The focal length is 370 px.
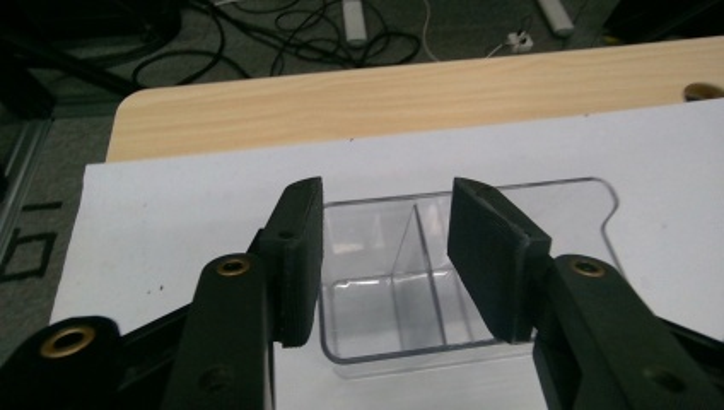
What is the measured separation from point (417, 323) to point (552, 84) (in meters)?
0.268

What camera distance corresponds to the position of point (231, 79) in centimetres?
113.2

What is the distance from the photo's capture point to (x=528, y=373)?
0.216 m

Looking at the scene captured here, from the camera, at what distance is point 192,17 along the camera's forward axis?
49.31 inches

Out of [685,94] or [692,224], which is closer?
[692,224]

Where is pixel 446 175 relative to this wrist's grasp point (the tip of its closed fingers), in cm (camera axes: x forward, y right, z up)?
(16.7, 5.3, 2.5)

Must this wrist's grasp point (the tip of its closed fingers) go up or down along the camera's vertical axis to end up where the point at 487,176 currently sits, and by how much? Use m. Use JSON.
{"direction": "up", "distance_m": 0.023}

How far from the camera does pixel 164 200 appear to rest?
264mm

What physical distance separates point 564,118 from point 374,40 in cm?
103.9

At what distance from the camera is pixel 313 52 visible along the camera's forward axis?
1.197m

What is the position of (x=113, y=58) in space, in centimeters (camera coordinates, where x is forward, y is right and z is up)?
(116.4, -78.8, 46.4)

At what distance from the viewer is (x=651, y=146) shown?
29.4 centimetres

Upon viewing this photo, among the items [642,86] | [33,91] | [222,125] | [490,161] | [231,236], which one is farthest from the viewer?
[33,91]

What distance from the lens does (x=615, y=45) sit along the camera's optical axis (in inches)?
46.47

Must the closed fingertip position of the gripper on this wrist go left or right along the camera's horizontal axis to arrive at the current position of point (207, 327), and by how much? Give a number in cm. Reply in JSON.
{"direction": "left", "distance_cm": 3.4}

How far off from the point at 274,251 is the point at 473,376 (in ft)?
0.609

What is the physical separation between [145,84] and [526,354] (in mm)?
1254

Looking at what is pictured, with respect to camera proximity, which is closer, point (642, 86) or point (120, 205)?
point (120, 205)

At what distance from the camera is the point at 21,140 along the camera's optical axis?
3.509 feet

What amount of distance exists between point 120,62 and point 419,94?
120.9 centimetres

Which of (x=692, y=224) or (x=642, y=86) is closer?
(x=692, y=224)

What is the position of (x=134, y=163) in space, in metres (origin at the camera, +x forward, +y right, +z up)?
(0.278, -0.172, 0.032)

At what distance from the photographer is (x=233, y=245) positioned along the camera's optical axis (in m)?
0.250

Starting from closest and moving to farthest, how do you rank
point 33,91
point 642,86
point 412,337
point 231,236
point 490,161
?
point 412,337, point 231,236, point 490,161, point 642,86, point 33,91

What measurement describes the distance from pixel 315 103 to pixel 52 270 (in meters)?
0.952

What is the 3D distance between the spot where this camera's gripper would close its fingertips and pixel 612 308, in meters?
0.061

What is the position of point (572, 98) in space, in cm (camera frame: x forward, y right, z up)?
(34.3, 19.6, 10.0)
